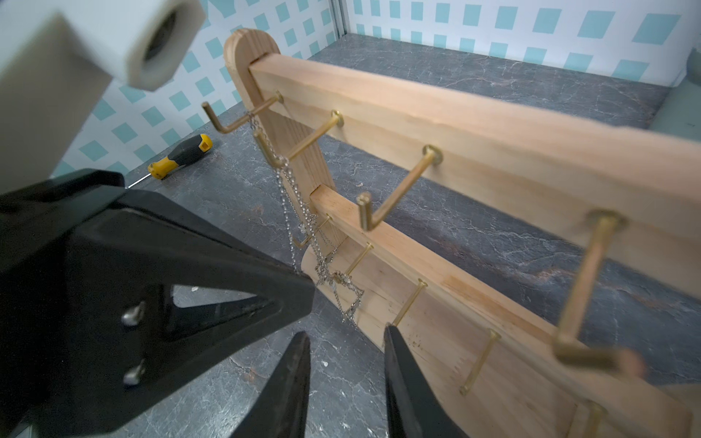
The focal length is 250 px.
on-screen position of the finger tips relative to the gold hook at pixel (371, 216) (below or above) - below
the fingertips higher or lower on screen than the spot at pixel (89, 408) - higher
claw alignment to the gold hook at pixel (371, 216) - right by 0.006 meters; up by 0.061 meters
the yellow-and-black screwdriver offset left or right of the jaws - left by 0.261 meters
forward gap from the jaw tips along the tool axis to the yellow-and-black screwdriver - 0.354 meters
